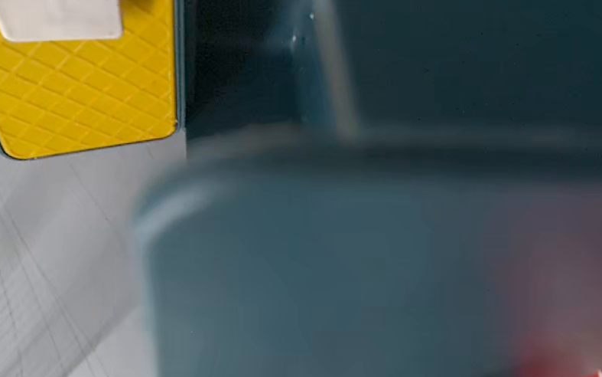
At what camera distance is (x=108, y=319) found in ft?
2.25

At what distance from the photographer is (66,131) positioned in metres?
0.21

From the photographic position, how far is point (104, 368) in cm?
67.6

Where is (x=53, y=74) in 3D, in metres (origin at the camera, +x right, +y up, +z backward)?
(-0.088, 0.037, -0.187)

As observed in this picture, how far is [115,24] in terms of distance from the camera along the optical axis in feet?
0.54

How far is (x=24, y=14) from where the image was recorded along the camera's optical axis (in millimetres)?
150

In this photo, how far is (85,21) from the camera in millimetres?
159

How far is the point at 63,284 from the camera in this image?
68.0 centimetres

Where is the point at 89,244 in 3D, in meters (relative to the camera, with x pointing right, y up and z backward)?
(-0.290, -0.072, -0.697)

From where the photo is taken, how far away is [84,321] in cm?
67.9

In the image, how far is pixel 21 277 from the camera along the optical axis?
2.194 feet
